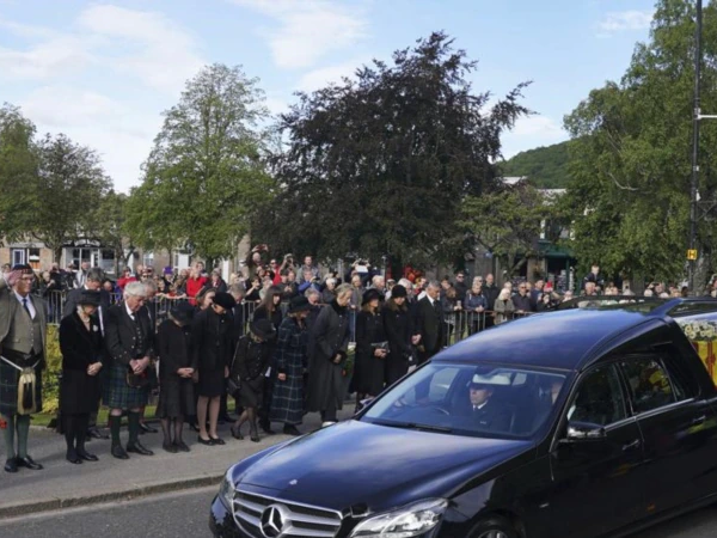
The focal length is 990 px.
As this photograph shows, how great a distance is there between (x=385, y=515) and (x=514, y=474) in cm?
93

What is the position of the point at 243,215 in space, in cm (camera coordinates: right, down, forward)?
(-617, -284, 5275)

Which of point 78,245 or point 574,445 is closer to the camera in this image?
point 574,445

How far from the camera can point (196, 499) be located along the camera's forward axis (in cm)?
900

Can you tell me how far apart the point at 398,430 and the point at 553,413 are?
3.35 feet

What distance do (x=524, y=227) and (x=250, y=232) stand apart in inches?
485

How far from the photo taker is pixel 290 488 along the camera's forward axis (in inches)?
222

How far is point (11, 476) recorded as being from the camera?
9.45 meters

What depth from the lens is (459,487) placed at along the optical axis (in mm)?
5527

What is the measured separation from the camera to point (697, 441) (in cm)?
742

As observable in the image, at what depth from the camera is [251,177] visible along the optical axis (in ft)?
176

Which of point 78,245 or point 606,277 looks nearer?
point 606,277

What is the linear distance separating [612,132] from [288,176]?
19598 millimetres

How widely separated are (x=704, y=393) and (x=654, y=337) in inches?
29.2

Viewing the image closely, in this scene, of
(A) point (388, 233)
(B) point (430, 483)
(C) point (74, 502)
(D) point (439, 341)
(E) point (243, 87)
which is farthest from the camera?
(E) point (243, 87)

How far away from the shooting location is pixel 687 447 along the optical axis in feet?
23.9

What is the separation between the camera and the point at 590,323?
24.4 ft

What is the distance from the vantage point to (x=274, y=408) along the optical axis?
12.0m

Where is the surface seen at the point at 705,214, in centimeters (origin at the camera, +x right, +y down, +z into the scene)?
(1566, -245, 4450)

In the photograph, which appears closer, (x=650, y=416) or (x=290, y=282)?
(x=650, y=416)

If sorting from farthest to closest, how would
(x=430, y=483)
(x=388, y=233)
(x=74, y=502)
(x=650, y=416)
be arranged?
(x=388, y=233) > (x=74, y=502) > (x=650, y=416) > (x=430, y=483)

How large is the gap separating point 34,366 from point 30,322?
17.2 inches

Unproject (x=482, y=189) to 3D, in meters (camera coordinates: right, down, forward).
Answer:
(4.96, -3.19, 39.56)
